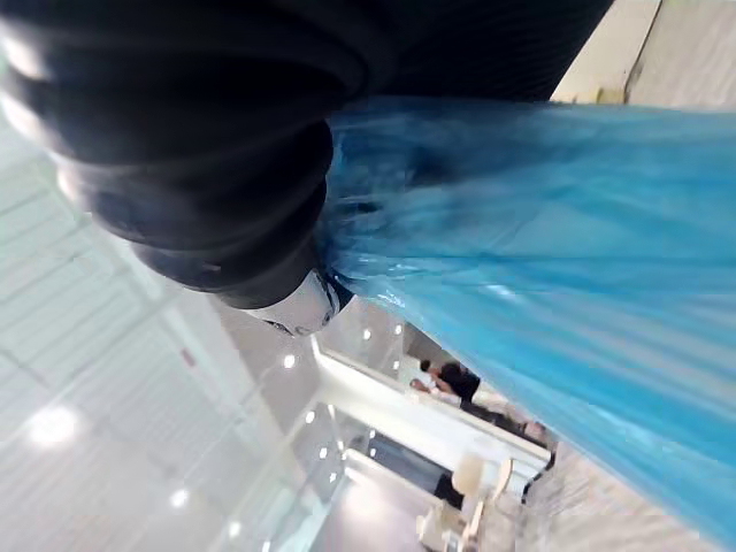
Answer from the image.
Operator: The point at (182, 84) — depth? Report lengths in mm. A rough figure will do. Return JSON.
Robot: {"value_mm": 58}
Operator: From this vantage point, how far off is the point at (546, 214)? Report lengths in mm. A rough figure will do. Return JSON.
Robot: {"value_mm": 94}
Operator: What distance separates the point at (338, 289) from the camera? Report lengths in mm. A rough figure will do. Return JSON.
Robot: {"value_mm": 130}
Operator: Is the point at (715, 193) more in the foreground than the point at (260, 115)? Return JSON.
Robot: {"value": false}
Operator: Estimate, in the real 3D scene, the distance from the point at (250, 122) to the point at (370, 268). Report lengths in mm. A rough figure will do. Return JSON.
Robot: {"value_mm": 57}
